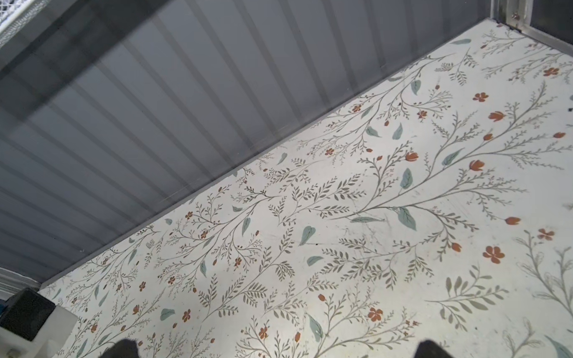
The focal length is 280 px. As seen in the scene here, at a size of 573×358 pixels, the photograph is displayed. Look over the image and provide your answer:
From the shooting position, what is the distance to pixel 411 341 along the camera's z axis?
0.269m

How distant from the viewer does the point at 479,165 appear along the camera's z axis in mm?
340

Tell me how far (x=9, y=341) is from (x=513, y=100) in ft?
1.784

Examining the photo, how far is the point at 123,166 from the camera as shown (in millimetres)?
556

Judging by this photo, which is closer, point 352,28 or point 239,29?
point 239,29

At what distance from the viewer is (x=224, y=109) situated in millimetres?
521

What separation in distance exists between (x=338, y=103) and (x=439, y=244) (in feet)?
1.072

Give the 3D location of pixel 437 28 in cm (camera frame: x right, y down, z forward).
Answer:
(25.6, -23.8, 50.2)

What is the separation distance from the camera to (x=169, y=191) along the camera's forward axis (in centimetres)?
62.1

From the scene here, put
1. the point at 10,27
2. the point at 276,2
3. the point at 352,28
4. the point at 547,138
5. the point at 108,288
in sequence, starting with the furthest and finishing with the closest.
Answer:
the point at 108,288 > the point at 352,28 > the point at 276,2 > the point at 547,138 > the point at 10,27

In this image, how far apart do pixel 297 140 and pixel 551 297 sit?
1.268ft

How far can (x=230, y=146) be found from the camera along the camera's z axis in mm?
576

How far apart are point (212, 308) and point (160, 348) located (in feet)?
0.322

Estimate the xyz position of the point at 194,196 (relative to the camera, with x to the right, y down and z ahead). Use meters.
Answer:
(-0.195, 0.035, 0.588)

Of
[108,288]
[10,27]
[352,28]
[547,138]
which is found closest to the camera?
[10,27]

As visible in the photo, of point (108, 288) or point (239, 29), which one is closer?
point (239, 29)

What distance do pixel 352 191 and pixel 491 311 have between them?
7.83 inches

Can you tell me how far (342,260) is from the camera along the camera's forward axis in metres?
0.350

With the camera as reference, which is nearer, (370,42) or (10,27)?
(10,27)

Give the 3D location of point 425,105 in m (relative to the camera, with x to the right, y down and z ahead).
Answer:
(0.206, -0.102, 0.433)

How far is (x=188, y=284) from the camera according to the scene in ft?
1.476

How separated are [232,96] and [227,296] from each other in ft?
1.042

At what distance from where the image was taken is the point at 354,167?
428 millimetres
